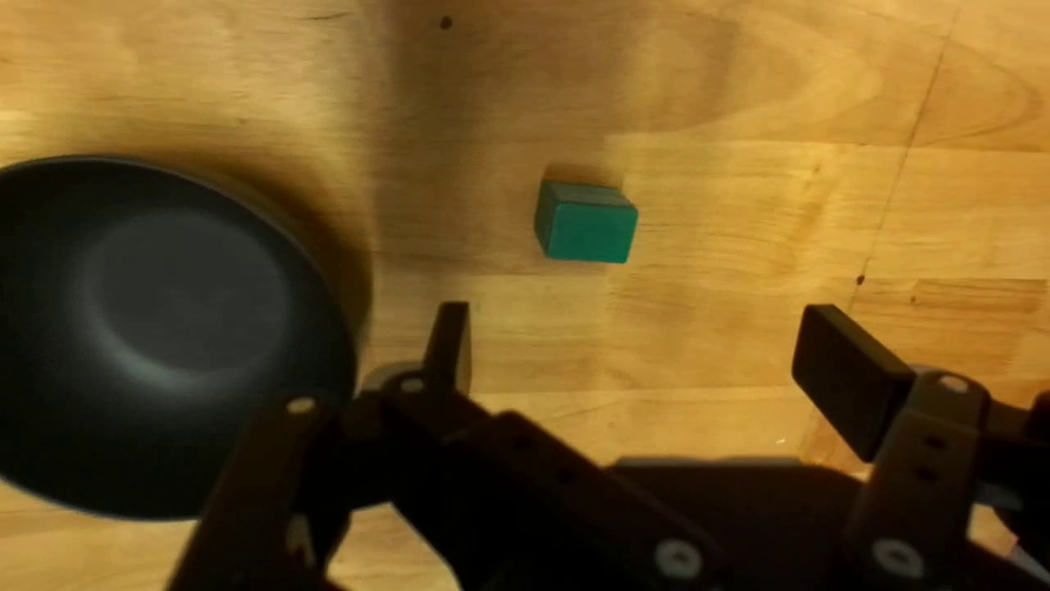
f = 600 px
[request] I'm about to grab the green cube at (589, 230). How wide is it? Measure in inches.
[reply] The green cube at (589, 230) has a width of 2.0 in.
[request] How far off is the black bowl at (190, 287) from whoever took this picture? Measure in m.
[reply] The depth of the black bowl at (190, 287) is 0.297 m.
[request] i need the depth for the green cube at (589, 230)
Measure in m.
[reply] The distance from the camera to the green cube at (589, 230) is 0.282 m.
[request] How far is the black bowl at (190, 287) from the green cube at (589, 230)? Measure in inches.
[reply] A straight line from the black bowl at (190, 287) to the green cube at (589, 230) would be 7.8 in long.
